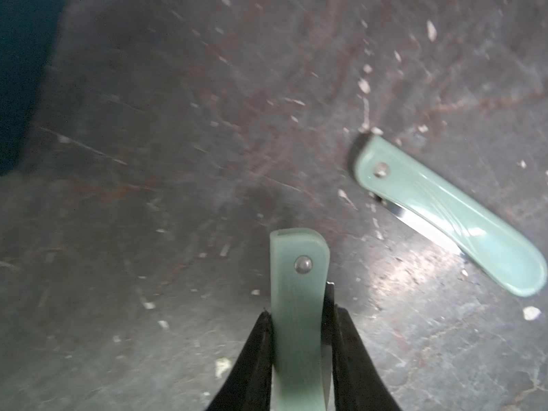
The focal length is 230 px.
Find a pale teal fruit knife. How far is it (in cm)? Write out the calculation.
Pixel: (423, 200)
Opposite edges: (357, 154), (544, 283)
Size in the image = sqrt((544 - 357)^2 + (283 - 154)^2) = 227 px
True size ≈ 9.7 cm
Distance from the camera = focal length * true size / size in the image = 230 * 9.7 / 227 = 9.8 cm
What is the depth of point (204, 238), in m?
0.120
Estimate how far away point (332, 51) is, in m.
0.106
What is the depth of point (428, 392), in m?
0.118
